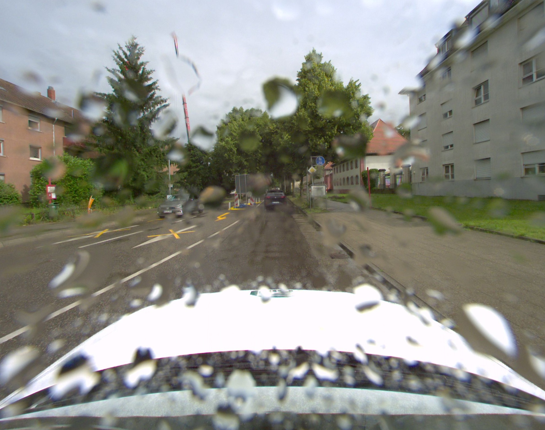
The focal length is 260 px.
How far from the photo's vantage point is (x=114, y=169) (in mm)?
27168

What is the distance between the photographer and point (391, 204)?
17.0 metres

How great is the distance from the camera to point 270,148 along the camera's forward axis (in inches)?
1986

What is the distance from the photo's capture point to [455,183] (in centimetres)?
2216

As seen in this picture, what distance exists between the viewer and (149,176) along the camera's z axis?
2633 cm

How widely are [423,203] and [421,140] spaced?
13653mm

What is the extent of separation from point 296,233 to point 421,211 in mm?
6835

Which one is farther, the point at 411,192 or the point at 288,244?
the point at 411,192

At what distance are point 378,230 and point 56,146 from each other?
31422mm

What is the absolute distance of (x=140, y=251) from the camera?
6818 mm

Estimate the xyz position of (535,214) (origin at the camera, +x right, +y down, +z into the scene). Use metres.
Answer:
(9.14, -0.05, 9.34)

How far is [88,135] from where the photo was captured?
24.9m

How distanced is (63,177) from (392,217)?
81.3ft

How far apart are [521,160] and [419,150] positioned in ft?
37.6

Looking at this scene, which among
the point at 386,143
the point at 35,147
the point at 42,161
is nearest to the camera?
the point at 42,161

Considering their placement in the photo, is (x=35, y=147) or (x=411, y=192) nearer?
(x=35, y=147)

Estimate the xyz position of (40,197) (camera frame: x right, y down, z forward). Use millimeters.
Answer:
(-18810, -1395, 20876)

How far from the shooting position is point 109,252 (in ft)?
21.9

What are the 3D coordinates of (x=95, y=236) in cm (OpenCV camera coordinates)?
(-620, 73, 919)

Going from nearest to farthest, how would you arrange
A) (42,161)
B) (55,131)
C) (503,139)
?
(503,139)
(42,161)
(55,131)

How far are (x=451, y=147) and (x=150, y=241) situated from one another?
24.8m

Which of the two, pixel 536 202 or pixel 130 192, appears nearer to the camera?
pixel 536 202

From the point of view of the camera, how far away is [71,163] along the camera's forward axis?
867 inches
